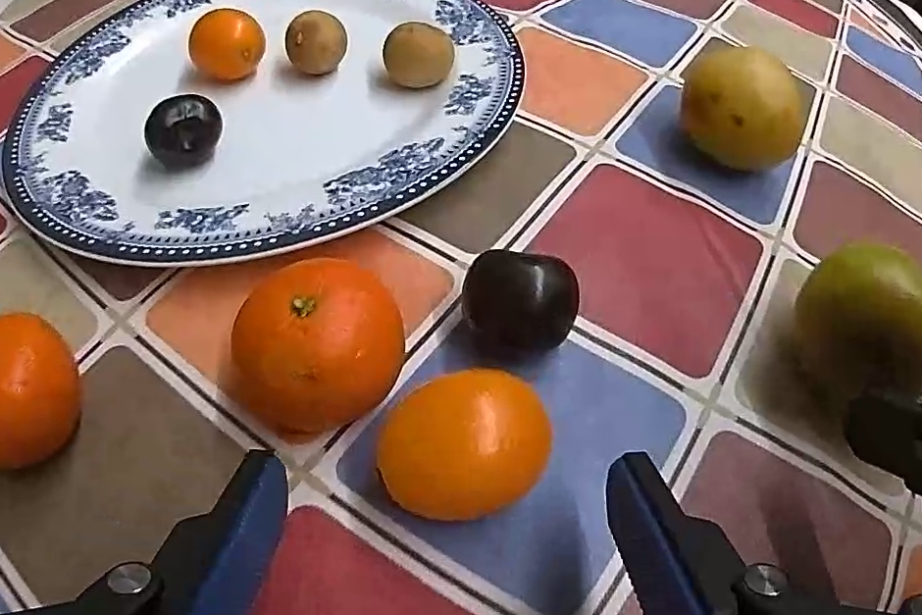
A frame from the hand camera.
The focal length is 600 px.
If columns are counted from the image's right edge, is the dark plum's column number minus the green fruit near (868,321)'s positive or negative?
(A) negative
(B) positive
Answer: (B) positive
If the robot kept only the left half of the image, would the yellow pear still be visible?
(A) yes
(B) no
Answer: (B) no
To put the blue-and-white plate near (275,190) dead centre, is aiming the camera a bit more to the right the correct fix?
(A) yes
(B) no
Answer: (B) no
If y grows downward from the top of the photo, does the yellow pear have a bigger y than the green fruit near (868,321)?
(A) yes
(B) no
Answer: (B) no
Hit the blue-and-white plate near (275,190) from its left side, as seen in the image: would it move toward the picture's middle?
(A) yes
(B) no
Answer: (A) yes
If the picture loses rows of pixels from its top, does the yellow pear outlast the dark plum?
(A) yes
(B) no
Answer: (B) no
